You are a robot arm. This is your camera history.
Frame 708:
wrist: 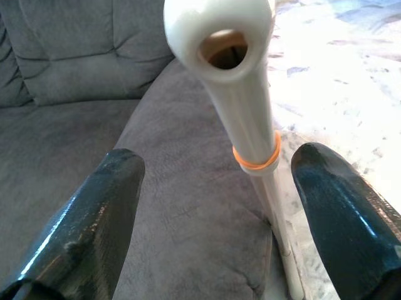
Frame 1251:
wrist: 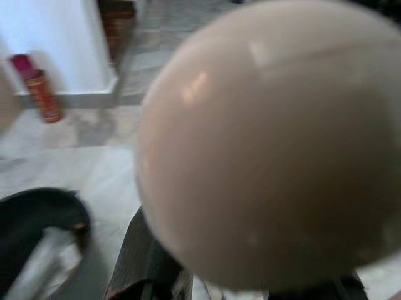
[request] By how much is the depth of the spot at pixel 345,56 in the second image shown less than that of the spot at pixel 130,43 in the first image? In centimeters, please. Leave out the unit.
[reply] 57
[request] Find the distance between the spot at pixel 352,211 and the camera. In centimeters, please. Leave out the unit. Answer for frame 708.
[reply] 6
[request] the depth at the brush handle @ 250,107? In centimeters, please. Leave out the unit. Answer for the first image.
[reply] 7
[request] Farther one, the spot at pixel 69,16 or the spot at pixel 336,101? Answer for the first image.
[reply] spot at pixel 336,101
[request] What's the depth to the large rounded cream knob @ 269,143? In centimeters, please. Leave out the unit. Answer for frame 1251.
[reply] 5
